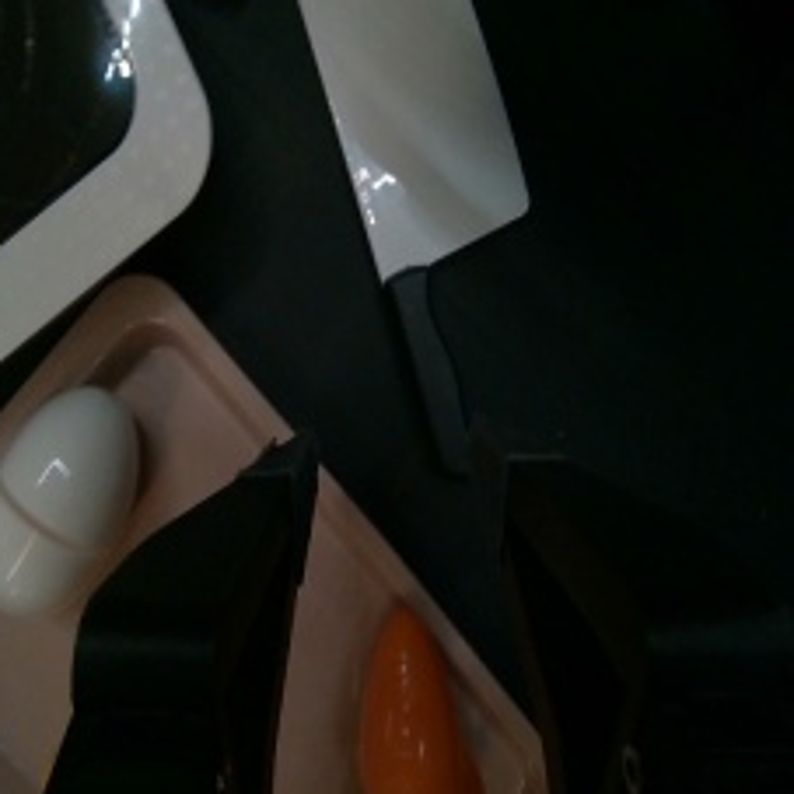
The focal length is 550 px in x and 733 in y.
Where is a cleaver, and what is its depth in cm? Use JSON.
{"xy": [393, 103], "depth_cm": 16.6}
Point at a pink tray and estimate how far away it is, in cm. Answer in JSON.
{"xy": [323, 638], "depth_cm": 16.4}
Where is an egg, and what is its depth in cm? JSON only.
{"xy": [54, 498], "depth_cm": 13.0}
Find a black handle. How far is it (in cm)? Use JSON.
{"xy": [442, 372], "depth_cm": 16.5}
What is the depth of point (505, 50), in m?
0.168
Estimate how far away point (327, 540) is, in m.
0.162
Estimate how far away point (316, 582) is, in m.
0.163
